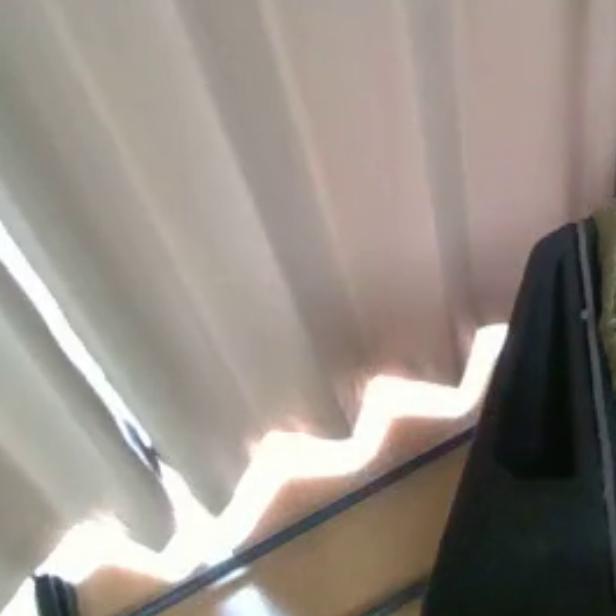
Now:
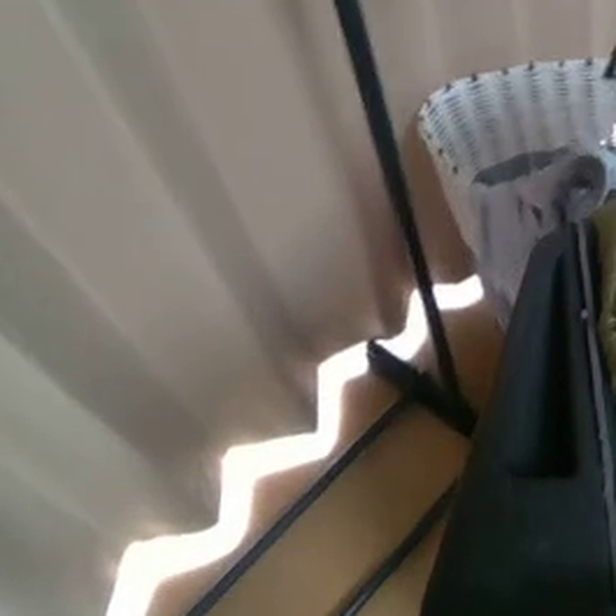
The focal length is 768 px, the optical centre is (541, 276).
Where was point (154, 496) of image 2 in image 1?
[309, 392]
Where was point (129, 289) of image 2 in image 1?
[356, 199]
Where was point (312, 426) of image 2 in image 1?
[456, 383]
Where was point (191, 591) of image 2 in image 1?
[309, 493]
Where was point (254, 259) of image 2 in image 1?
[464, 208]
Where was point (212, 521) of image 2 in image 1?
[346, 436]
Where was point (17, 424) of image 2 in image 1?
[231, 287]
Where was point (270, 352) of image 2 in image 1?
[448, 303]
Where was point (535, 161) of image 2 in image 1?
out of view
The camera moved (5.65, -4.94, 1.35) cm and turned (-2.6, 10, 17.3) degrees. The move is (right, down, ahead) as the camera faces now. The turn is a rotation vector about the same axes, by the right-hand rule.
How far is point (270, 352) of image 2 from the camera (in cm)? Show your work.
Same point in image 1: (448, 303)
Lens distortion: small
Without the rotation = (448, 303) rotated by (2.6, -10, -17.3) degrees = (317, 317)
Disparity in x = 317 - 270 = 47 px
Pixels from centre = 317 - 541 = -224 px
Depth = (focal length × move right - pixels from centre × move ahead) / disparity = (768 × 5.65 - (-224) × 1.35) / 47 = (4339.2 - (-302.4)) / 47 = 4641.6 / 47 = 98.8 cm
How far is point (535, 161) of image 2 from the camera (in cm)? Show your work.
Same point in image 1: out of view, so can't triangulate
Estimated depth ≈ 106.2 cm
